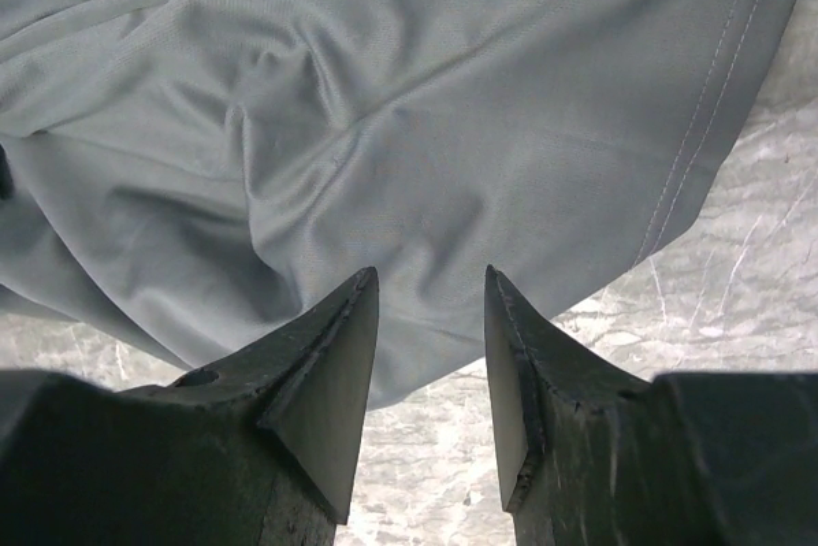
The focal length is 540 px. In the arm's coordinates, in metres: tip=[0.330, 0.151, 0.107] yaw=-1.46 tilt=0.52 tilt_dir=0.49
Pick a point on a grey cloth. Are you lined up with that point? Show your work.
Grey cloth: at (517, 95)
Spot straight below the gripper: (483, 175)
Offset right in the picture ≈ 0.013 m
Offset up in the picture ≈ 0.036 m
Picture right, in the arm's axes = (cos(yaw), sin(yaw)) = (cos(-1.46), sin(-1.46)) = (0.111, -0.994)
Picture up, in the arm's axes = (-sin(yaw), cos(yaw)) = (0.994, 0.111)
Move = offset right × picture right + offset up × picture up = 0.013 × (0.111, -0.994) + 0.036 × (0.994, 0.111) = (0.037, -0.009) m
Target = tip + move = (0.330, 0.151) + (0.037, -0.009) = (0.367, 0.142) m
Distance to move = √(0.037² + (-0.009)²) = 0.038 m
Lined up (within 0.02 m)? 0.038 ≥ 0.02, so no
